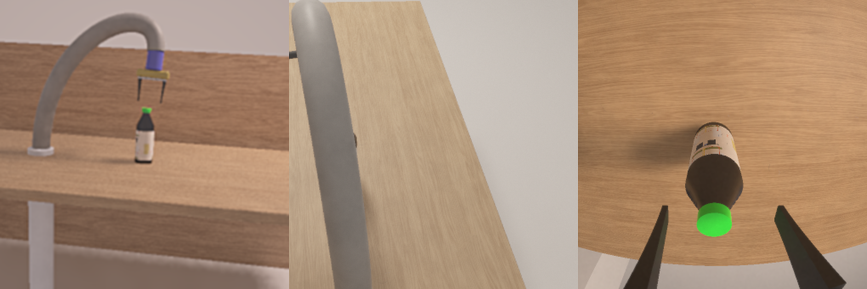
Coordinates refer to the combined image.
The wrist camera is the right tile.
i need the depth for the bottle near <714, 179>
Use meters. 0.200 m
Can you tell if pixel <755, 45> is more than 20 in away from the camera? No
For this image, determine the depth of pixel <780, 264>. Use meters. 1.549 m
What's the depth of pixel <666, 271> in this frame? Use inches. 60.6 in
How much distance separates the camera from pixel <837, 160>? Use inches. 14.9 in
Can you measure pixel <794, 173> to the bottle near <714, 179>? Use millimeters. 231 mm
